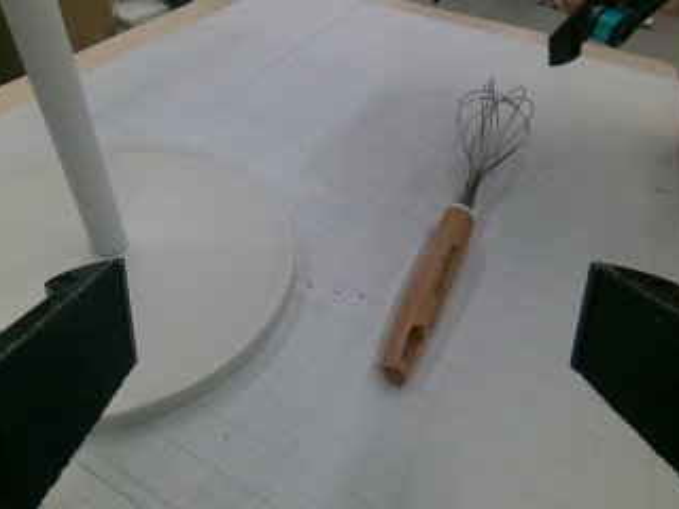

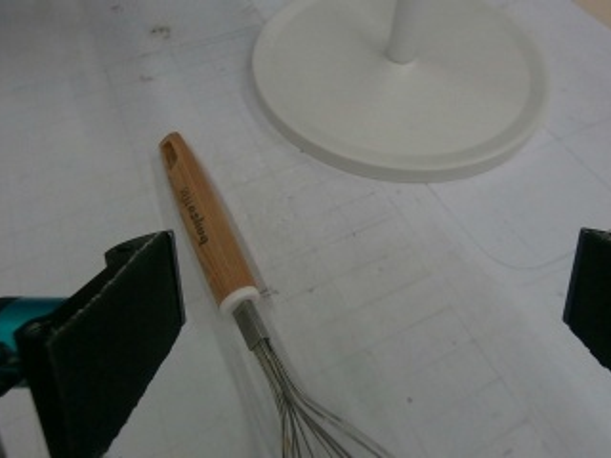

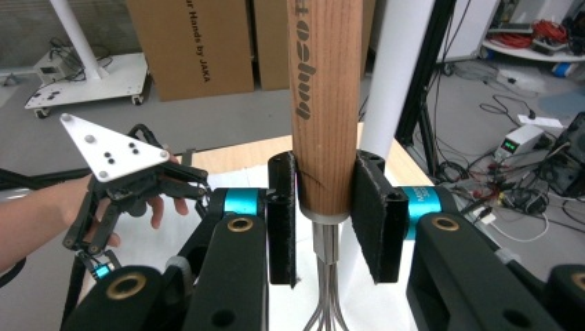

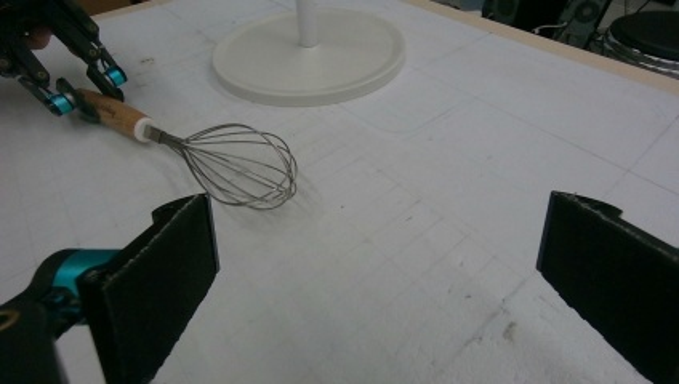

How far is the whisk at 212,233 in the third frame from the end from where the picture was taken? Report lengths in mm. 202 mm
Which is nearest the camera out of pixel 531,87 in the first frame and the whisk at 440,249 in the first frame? the whisk at 440,249 in the first frame
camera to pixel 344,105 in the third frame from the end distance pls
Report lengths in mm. 266 mm
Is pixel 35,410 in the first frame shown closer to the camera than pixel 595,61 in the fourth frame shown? yes
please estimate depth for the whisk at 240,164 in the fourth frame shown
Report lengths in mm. 266 mm
